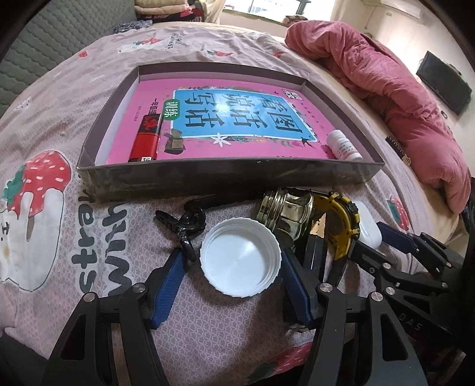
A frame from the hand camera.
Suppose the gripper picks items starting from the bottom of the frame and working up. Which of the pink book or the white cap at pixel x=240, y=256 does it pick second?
The pink book.
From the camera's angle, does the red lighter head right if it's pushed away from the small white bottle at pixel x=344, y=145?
No.
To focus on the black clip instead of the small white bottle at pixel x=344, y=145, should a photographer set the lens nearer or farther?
Nearer.
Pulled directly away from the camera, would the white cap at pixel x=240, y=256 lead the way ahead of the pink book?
No.
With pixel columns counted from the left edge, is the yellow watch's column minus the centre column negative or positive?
Positive.
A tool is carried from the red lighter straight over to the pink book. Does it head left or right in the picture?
Right.
